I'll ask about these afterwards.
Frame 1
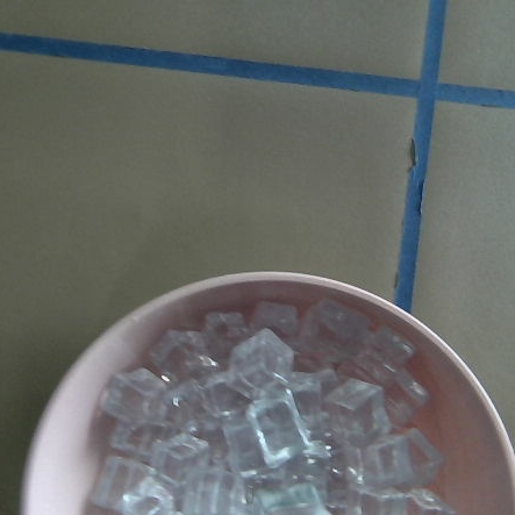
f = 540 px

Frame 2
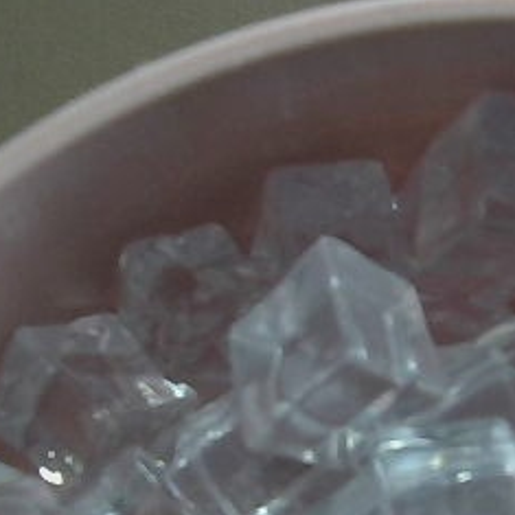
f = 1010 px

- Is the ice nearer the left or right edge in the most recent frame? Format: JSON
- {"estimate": "left"}
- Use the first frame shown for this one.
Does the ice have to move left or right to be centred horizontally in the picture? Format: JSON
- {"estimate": "right"}
